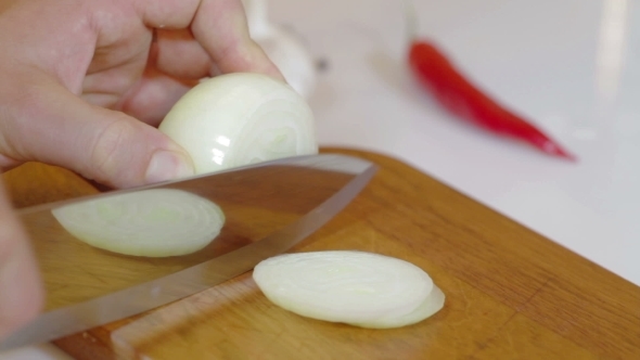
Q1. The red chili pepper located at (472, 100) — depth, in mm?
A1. Somewhere near 447 millimeters.

